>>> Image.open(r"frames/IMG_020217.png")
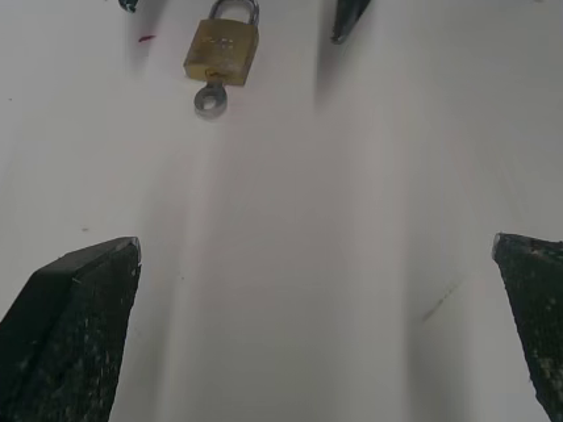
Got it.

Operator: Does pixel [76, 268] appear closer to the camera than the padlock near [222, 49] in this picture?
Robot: Yes.
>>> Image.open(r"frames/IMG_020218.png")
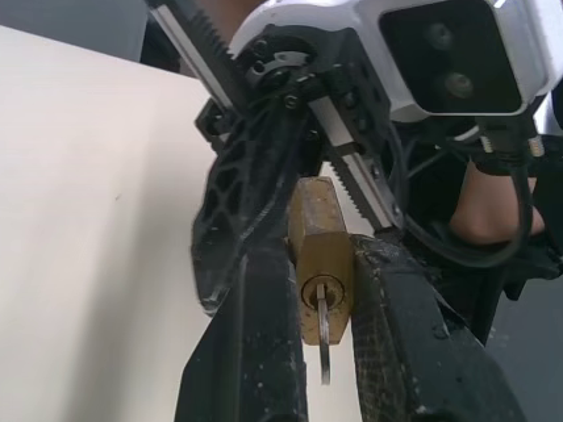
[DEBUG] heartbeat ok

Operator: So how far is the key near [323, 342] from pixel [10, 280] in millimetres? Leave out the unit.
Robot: 227
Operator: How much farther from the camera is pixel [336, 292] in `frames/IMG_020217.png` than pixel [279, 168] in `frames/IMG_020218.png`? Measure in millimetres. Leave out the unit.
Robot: 24
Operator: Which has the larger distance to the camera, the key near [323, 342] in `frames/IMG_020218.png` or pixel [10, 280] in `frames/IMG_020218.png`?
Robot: pixel [10, 280] in `frames/IMG_020218.png`
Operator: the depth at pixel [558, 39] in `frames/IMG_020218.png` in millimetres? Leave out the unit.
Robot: 142
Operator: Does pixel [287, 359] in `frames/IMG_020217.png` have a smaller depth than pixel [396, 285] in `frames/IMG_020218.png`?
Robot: No.
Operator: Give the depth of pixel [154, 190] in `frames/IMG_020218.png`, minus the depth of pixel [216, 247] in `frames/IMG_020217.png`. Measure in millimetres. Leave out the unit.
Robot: 196
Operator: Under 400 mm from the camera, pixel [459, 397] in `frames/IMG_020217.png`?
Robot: Yes.
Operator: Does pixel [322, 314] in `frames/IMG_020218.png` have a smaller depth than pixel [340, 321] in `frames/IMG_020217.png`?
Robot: Yes.
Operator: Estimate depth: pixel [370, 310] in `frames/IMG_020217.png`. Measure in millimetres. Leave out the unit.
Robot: 165
